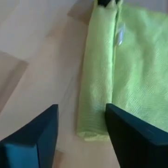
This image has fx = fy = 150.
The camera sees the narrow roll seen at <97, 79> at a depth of 0.117 meters.
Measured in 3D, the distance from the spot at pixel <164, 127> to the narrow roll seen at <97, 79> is 0.072 meters.
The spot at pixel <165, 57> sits 0.160 meters from the camera.
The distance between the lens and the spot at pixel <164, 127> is 0.133 meters.
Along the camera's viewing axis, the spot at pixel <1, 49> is 0.131 meters out.
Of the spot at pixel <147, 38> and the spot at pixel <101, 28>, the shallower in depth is the spot at pixel <101, 28>.
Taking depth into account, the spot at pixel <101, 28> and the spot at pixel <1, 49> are 0.092 meters apart.
